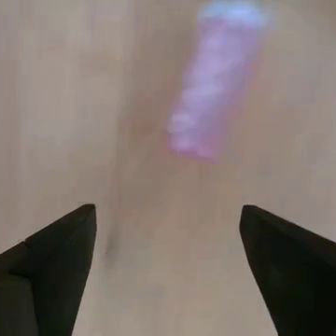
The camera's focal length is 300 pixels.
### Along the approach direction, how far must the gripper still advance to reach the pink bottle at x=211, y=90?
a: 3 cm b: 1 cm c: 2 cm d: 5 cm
d

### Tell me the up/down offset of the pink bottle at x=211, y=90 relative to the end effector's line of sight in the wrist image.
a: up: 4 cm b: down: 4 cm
a

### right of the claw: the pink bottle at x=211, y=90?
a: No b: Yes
b

